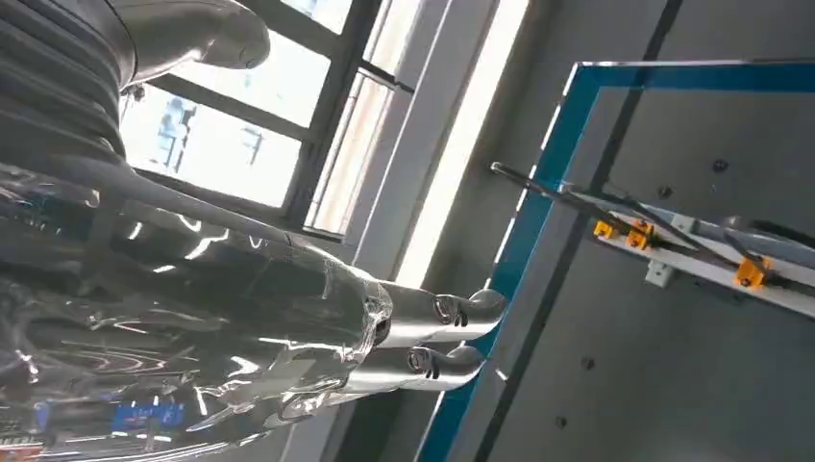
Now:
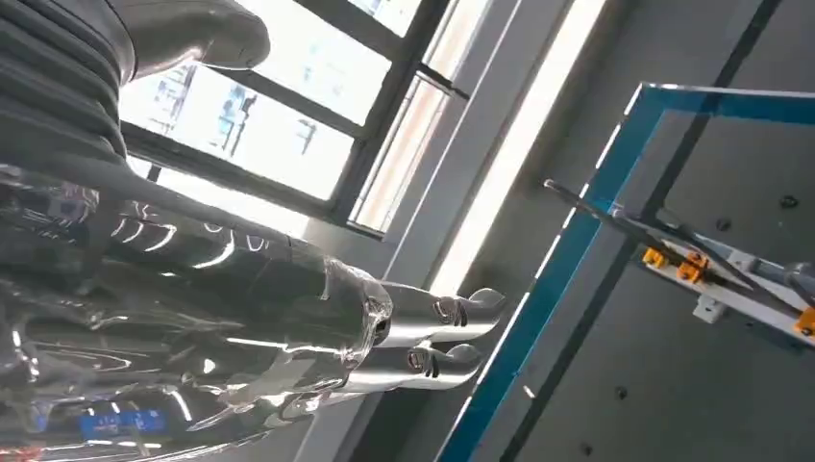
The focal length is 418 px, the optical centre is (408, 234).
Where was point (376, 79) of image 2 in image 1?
[317, 79]
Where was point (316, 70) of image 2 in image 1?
[255, 76]
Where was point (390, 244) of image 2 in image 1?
[350, 247]
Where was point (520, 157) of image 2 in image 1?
[469, 145]
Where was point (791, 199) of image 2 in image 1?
[722, 163]
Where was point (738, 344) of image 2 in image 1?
[688, 302]
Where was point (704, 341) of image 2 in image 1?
[657, 302]
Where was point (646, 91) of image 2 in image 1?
[581, 70]
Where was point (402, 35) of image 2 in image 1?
[339, 33]
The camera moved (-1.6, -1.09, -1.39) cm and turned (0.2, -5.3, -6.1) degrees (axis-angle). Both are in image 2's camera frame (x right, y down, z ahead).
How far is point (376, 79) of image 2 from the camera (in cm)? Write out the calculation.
Match in image 1: (317, 79)
Lens distortion: small
Without the rotation = (317, 79) rotated by (-0.2, 5.3, 6.1) degrees = (373, 76)
Disparity in x = 373 - 376 = -3 px, too small to triangulate
Depth by eye: about 285.0 cm
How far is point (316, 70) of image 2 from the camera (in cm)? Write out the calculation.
Match in image 1: (255, 76)
Lens distortion: small
Without the rotation = (255, 76) rotated by (-0.2, 5.3, 6.1) degrees = (314, 69)
Disparity in x = 314 - 316 = -2 px, too small to triangulate
Depth by eye: about 271.0 cm
